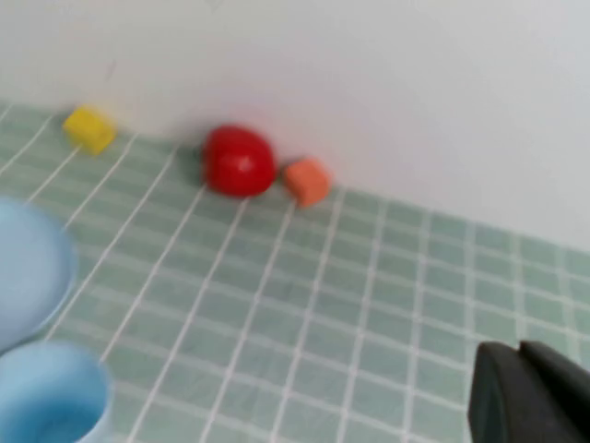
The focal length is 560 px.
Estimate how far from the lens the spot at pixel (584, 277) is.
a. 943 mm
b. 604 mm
b

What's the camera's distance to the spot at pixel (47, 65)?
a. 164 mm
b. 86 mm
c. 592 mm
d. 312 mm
c

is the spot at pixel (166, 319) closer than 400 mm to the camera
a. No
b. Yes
a

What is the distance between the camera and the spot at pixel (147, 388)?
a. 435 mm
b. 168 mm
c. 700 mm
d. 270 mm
a

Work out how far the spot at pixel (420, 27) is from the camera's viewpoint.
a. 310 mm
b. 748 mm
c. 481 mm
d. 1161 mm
c

